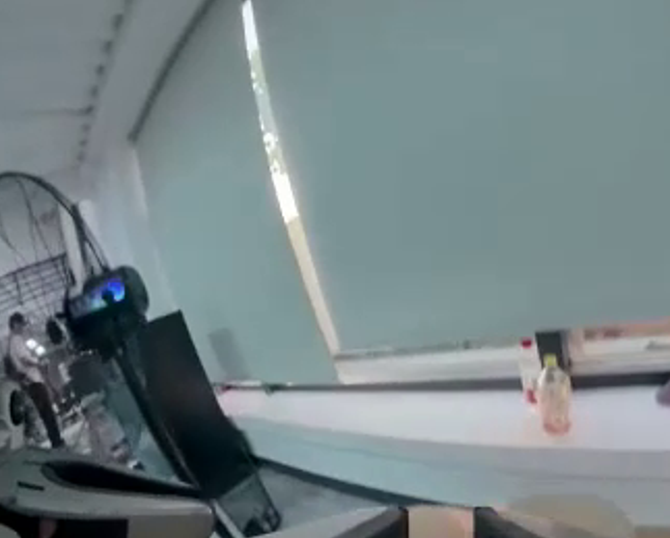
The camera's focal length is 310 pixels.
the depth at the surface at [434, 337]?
43.0 inches
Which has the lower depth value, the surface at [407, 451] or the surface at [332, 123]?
The surface at [407, 451]
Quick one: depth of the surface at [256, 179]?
65.0 inches
